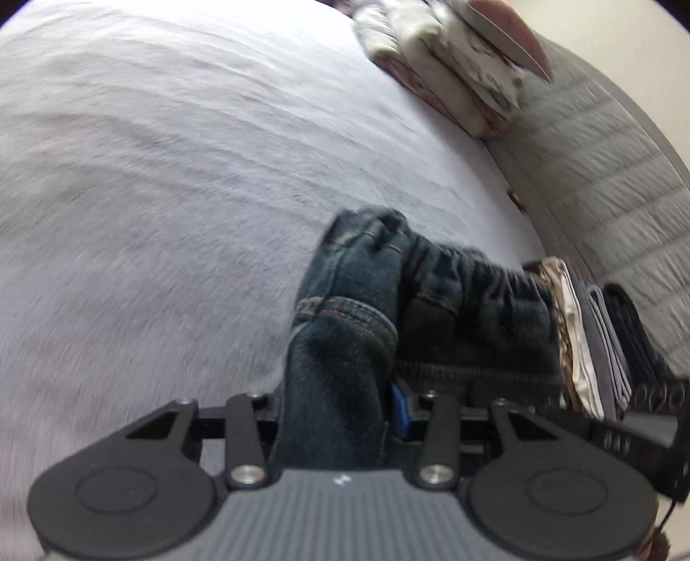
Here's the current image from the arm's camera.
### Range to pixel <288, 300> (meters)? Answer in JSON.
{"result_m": 0.229}

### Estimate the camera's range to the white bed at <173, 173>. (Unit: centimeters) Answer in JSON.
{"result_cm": 20.9}

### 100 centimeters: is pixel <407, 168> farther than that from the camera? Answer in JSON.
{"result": false}

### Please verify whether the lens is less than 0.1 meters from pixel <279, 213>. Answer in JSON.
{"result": false}

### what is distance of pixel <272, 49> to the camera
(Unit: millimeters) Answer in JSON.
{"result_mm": 413}

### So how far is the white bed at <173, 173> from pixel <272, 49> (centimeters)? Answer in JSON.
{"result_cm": 39.1}

